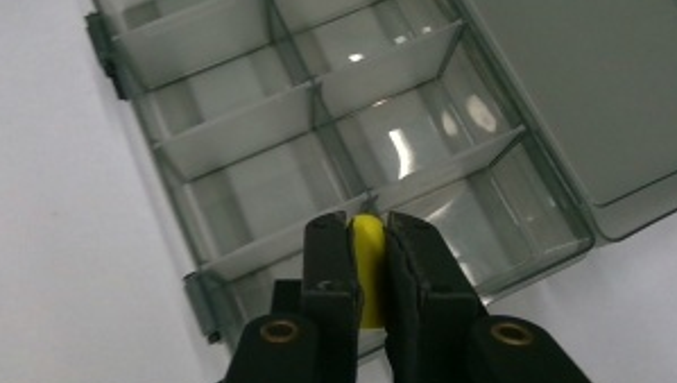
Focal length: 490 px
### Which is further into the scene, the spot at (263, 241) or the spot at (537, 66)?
The farther one is the spot at (537, 66).

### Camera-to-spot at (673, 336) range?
Around 21 cm.

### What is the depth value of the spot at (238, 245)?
It's roughly 21 cm from the lens.

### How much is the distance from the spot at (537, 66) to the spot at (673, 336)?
Close to 13 cm.

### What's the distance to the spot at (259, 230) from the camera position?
Looks like 21 cm.

